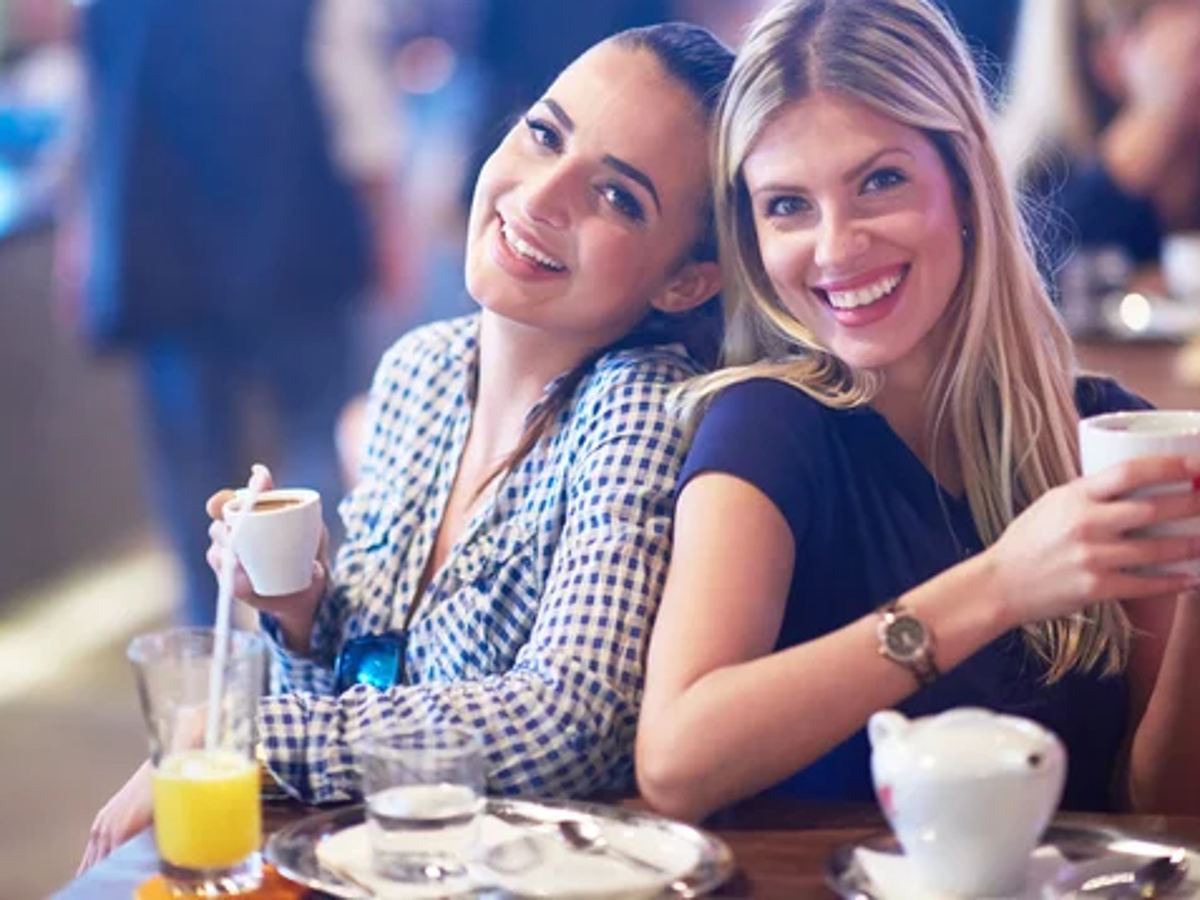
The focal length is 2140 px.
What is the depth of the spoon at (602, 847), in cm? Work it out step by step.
Opposite edges: (562, 819), (661, 874)
True span parallel to the image plane ~ 8.0 cm
Span in the image = sqrt((661 - 562)**2 + (874 - 819)**2) = 113 px
Depth = focal length * true span / span in the image = 2140 * 8.0 / 113 = 151.5 cm
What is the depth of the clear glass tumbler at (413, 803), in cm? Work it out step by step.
Opposite edges: (418, 724), (418, 883)
True span parallel to the image plane ~ 10.8 cm
Span in the image = 883 - 724 = 159 px
Depth = focal length * true span / span in the image = 2140 * 10.8 / 159 = 145.4 cm
